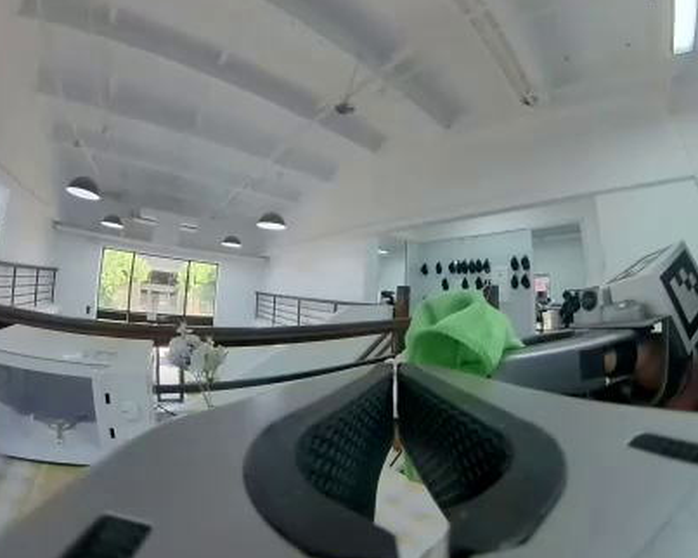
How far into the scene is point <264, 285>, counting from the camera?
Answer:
6633 millimetres
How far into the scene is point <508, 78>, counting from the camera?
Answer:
1920 millimetres
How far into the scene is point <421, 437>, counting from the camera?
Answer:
74 millimetres
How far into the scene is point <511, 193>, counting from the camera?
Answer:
2540 millimetres
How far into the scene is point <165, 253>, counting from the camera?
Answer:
5652 millimetres
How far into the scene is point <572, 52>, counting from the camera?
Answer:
1409 millimetres
